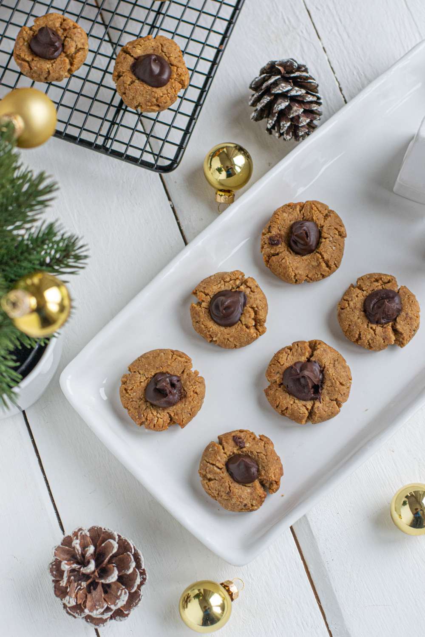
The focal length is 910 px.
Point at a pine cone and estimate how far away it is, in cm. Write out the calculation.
Pixel: (98, 574)
Endpoints: (71, 534), (125, 618)
Apparent size = sqrt((125 - 71)**2 + (618 - 534)**2) = 100 px
Real size ~ 5.1 cm
Depth = focal length * real size / apparent size = 910 * 5.1 / 100 = 46.4 cm
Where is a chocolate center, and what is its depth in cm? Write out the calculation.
Pixel: (382, 306)
Endpoints: (366, 314), (400, 298)
Apparent size = sqrt((400 - 366)**2 + (314 - 298)**2) = 38 px
Real size ~ 2.0 cm
Depth = focal length * real size / apparent size = 910 * 2.0 / 38 = 47.9 cm
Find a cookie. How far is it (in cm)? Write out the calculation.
Pixel: (162, 390)
Endpoints: (120, 398), (205, 381)
Apparent size = sqrt((205 - 120)**2 + (398 - 381)**2) = 87 px
Real size ~ 4.5 cm
Depth = focal length * real size / apparent size = 910 * 4.5 / 87 = 47.1 cm
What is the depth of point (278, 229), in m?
0.484
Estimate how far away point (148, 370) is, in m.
0.477
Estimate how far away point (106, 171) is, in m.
0.504
